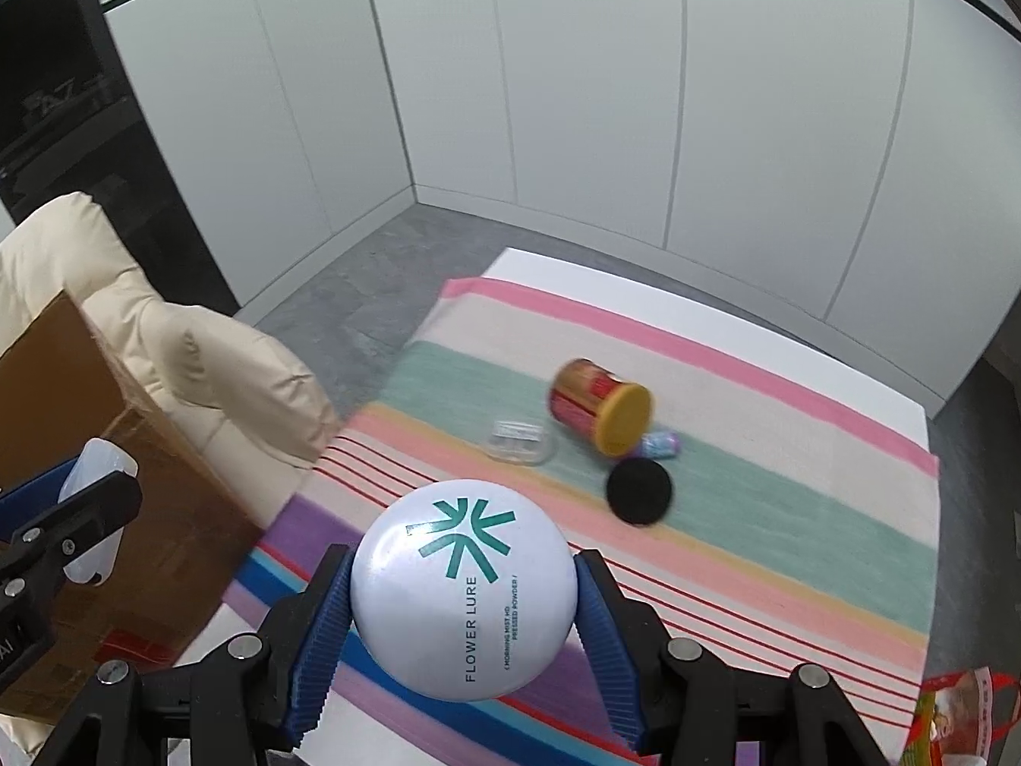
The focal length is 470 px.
closer to camera (the round white compact vs the yellow lid) ... the round white compact
object width the round white compact ... 5.5cm
camera depth of the striped cloth ... 28.3cm
